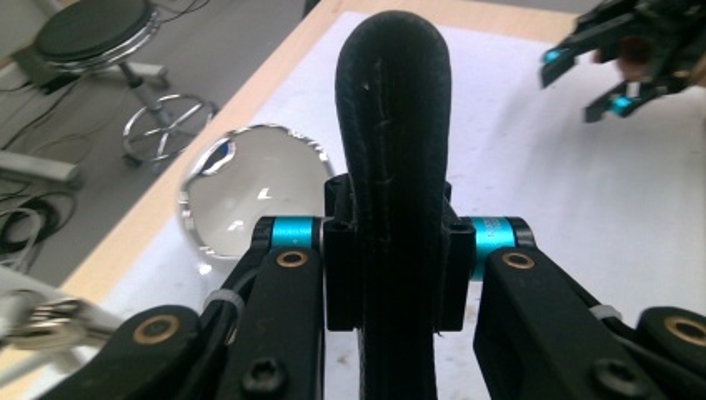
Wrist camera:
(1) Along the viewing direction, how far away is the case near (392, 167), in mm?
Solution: 78 mm
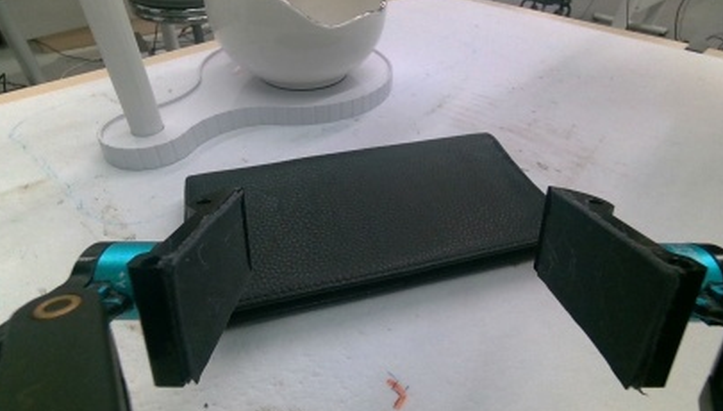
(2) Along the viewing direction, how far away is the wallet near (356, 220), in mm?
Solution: 191 mm
